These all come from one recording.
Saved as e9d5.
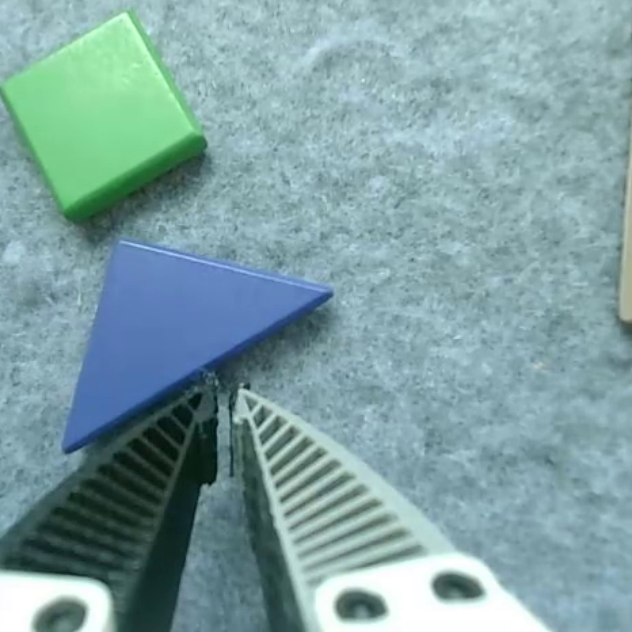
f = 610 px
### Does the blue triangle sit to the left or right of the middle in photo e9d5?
left

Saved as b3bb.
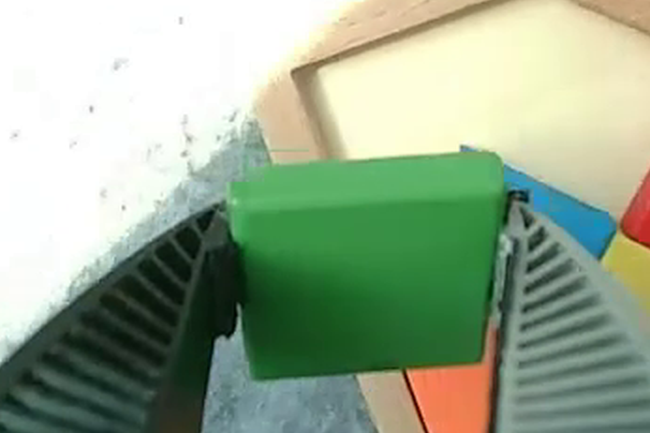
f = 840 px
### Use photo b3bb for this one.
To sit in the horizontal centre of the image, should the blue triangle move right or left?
left

